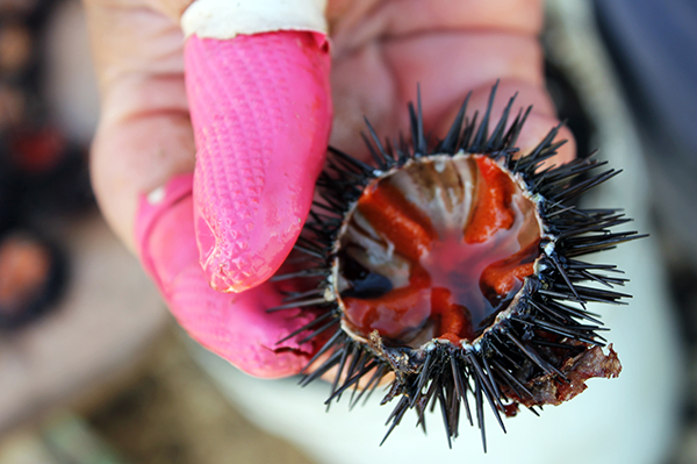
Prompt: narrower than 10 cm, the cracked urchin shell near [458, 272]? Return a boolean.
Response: True

